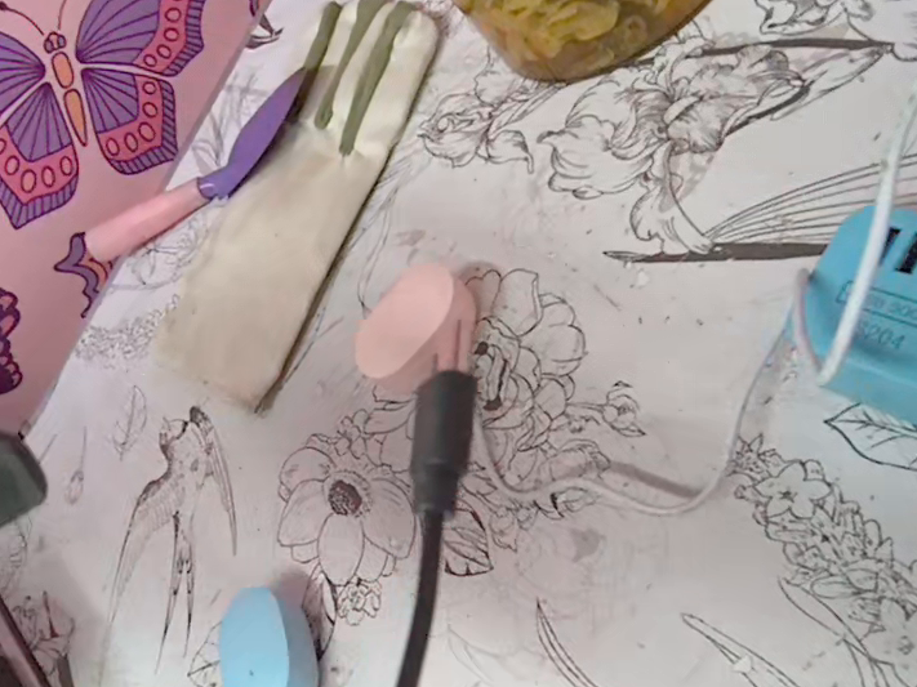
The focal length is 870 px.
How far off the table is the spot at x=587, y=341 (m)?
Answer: 0.000
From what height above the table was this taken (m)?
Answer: 0.291
